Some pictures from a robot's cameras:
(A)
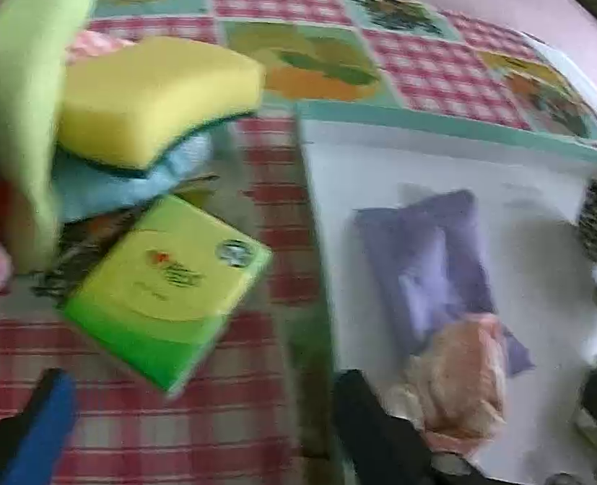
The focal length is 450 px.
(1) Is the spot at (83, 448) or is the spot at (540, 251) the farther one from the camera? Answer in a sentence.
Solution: I think the spot at (540, 251).
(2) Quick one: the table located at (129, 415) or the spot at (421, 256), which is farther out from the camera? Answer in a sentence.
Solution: The more distant is the spot at (421, 256).
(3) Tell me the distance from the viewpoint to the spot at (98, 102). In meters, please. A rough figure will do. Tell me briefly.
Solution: About 0.15 m.
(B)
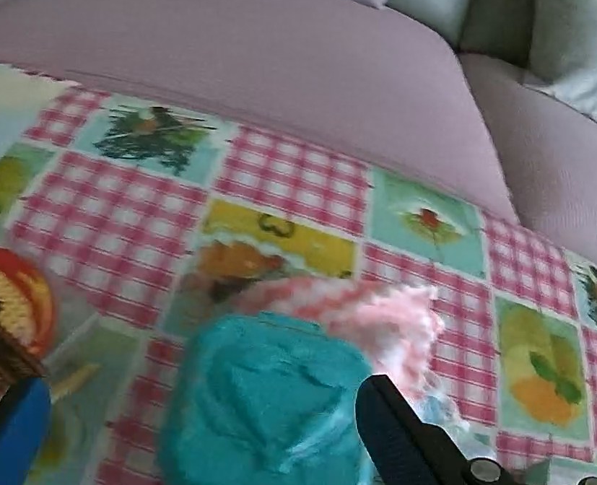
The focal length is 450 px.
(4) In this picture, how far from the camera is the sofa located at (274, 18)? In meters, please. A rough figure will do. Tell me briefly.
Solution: Depth: 0.57 m.
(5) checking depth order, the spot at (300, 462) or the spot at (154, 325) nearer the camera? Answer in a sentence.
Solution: The spot at (300, 462) sits closer.
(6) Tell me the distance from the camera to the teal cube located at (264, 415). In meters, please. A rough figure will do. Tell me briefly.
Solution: Close to 0.15 m.
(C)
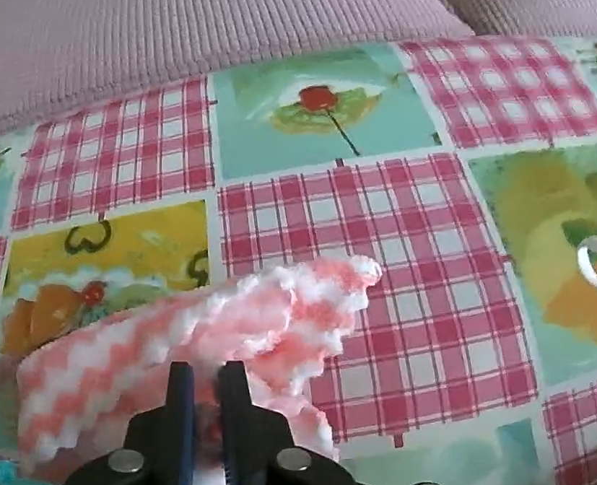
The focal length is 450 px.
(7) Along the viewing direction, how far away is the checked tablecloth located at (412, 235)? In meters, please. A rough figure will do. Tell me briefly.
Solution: 0.19 m.
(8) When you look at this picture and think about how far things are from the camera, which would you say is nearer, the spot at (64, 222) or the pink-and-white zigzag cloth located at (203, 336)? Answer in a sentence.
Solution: The pink-and-white zigzag cloth located at (203, 336) is in front.
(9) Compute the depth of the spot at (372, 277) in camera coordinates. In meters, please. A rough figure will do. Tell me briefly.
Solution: Around 0.17 m.
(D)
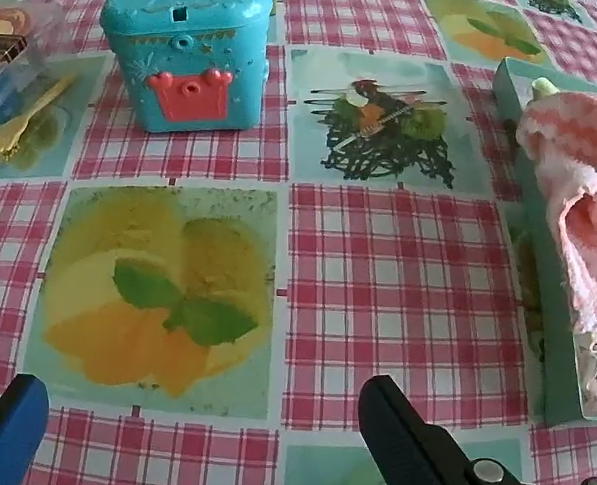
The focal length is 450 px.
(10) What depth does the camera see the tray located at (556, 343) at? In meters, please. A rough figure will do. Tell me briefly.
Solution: Around 0.19 m.
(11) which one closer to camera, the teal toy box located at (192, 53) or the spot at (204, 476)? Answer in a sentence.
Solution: I'd say the spot at (204, 476).
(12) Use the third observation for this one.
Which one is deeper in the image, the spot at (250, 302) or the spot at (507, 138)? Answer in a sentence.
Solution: That's the spot at (507, 138).
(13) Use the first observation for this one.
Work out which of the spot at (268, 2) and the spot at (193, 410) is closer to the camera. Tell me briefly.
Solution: The spot at (193, 410), it seems.
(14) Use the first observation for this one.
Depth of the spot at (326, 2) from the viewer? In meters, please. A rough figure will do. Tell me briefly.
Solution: About 0.37 m from the camera.
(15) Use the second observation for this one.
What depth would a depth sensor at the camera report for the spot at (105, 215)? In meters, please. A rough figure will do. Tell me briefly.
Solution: Around 0.29 m.
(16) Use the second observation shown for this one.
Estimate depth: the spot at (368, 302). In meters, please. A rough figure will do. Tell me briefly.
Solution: Somewhere near 0.24 m.
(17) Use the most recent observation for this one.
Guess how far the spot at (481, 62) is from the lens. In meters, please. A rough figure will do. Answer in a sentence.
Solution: The depth is 0.31 m.
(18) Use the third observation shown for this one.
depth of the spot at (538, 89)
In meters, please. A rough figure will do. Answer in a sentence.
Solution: I'd say 0.24 m.
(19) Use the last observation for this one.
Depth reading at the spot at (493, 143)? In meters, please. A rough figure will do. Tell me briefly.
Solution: About 0.27 m.
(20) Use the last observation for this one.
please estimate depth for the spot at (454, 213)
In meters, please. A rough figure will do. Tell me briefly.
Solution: Close to 0.24 m.
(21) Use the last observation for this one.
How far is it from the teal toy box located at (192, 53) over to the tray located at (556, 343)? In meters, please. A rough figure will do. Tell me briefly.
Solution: About 0.22 m.
